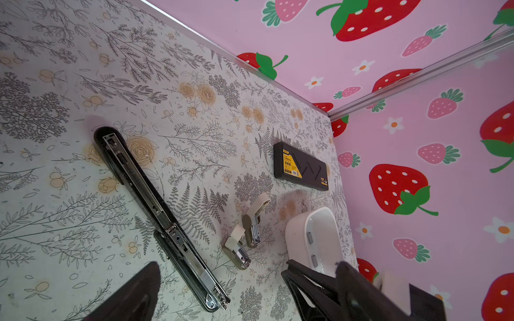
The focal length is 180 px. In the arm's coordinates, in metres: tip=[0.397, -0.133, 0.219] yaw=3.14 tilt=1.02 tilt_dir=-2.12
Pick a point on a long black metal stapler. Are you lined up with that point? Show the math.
Long black metal stapler: pixel (172, 239)
Where the gripper would land if lowered vertically: (147, 252)
Offset right in the image: about 0.020 m
Offset up in the image: about 0.015 m
Image right, in the arm's axes = (cos(yaw), sin(yaw)) = (cos(3.14), sin(3.14)) = (-1.000, 0.002)
Image up, in the arm's axes = (-sin(yaw), cos(yaw)) = (-0.002, -1.000)
Move = offset right * image right + offset up * image up = 0.020 * (-1.000, 0.002) + 0.015 * (-0.002, -1.000) = (-0.020, -0.015) m
New position = tip + move = (0.397, -0.133) + (-0.020, -0.015) = (0.377, -0.148) m
Distance to move = sqrt((-0.020)^2 + (-0.015)^2) = 0.025 m
Lined up (within 0.02 m)? 0.025 >= 0.02, so no
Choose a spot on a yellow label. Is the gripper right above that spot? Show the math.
Yellow label: pixel (290, 165)
Where the gripper would land if lowered vertically: (147, 252)
Offset right in the image: about 0.297 m
Offset up in the image: about 0.179 m
Image right, in the arm's axes = (cos(yaw), sin(yaw)) = (cos(3.14), sin(3.14)) = (-1.000, 0.002)
Image up, in the arm's axes = (-sin(yaw), cos(yaw)) = (-0.002, -1.000)
Move = offset right * image right + offset up * image up = 0.297 * (-1.000, 0.002) + 0.179 * (-0.002, -1.000) = (-0.297, -0.178) m
New position = tip + move = (0.397, -0.133) + (-0.297, -0.178) = (0.100, -0.311) m
Distance to move = sqrt((-0.297)^2 + (-0.178)^2) = 0.346 m
Lined up (within 0.02 m)? 0.346 >= 0.02, so no
